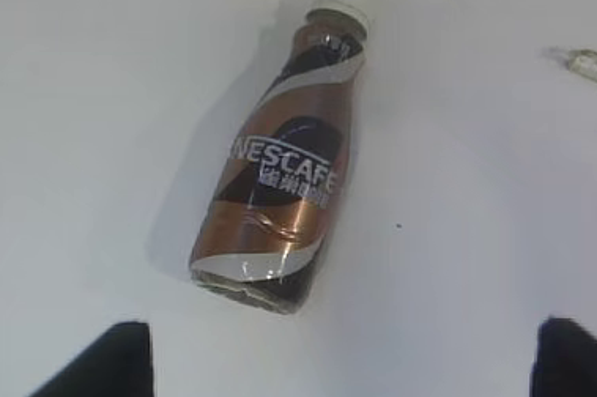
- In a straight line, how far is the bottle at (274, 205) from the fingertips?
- 22.7 cm
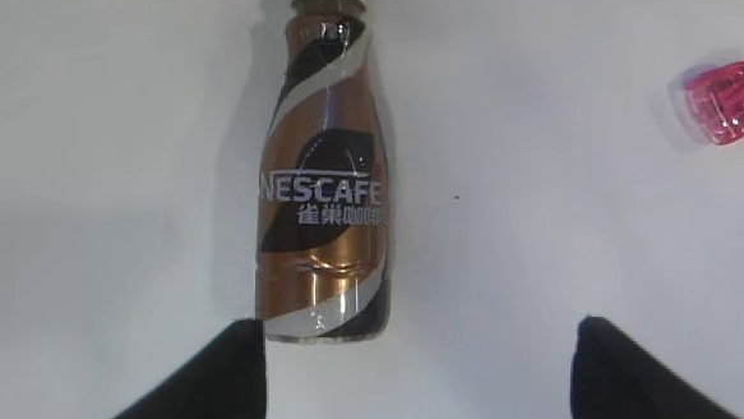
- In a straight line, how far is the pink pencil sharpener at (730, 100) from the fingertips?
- 27.0 cm
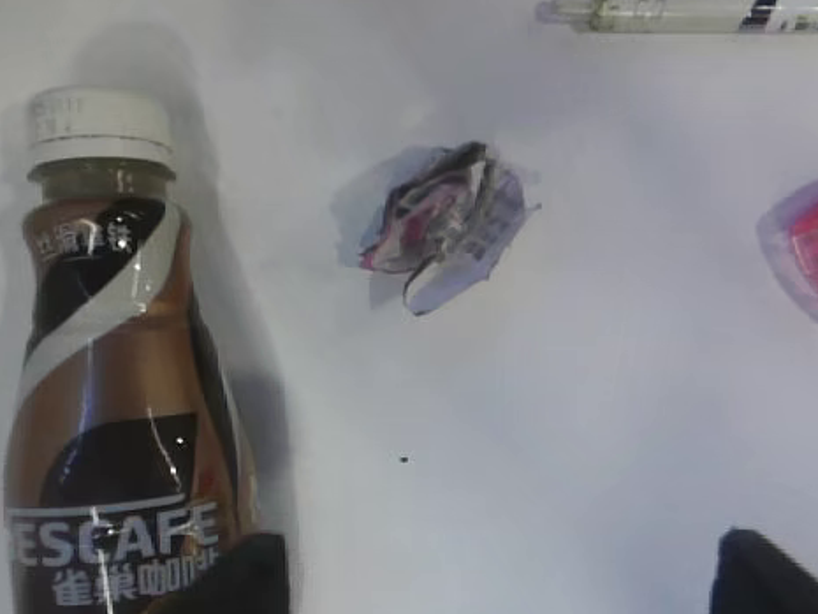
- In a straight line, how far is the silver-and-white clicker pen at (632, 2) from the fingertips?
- 18.3 cm
